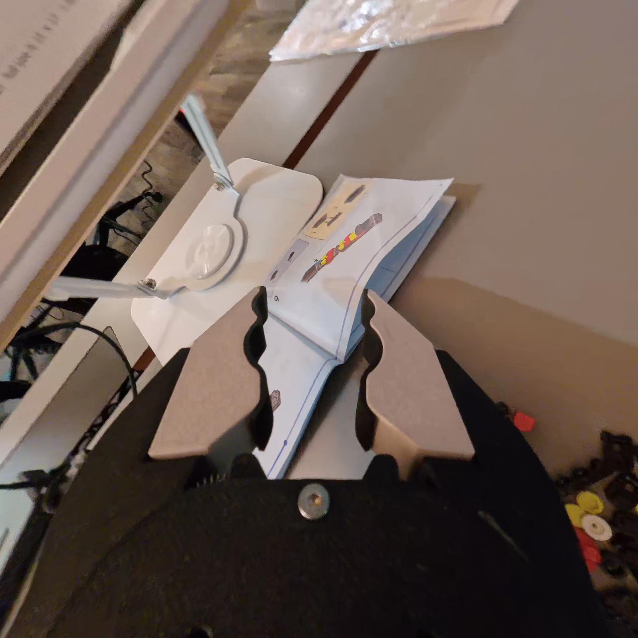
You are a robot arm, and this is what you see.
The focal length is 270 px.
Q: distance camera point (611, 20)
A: 17cm.
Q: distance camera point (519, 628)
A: 4cm.
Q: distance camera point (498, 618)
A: 4cm.
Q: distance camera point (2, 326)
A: 13cm.
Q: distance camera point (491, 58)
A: 21cm.
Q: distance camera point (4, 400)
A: 159cm.
